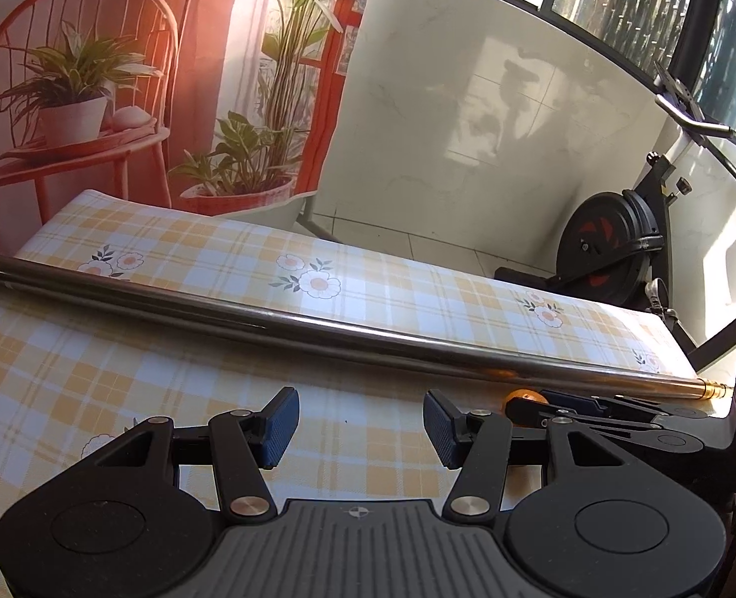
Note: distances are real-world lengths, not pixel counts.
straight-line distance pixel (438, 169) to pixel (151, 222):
1104 mm
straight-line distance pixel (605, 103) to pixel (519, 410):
1380 mm
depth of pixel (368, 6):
865 mm
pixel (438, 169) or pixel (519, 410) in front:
pixel (519, 410)
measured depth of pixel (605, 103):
1034 mm
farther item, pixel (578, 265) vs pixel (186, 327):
pixel (578, 265)
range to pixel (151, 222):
328 mm
